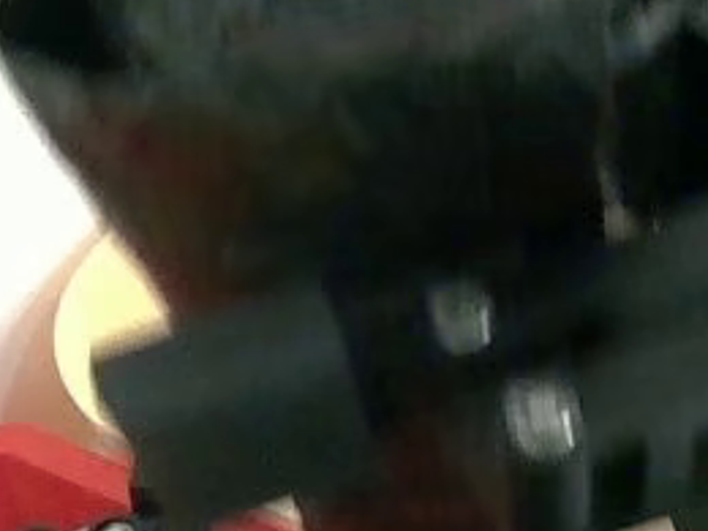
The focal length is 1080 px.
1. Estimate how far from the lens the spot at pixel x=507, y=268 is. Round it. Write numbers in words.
seven centimetres
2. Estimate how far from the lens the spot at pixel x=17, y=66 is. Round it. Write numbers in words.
seven centimetres
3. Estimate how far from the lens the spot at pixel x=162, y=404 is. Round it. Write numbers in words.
seven centimetres
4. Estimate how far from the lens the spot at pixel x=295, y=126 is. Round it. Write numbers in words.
six centimetres
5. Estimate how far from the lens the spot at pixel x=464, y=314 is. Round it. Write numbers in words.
seven centimetres
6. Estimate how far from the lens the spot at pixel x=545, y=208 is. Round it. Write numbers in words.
seven centimetres
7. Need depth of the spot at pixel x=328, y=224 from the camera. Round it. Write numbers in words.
seven centimetres
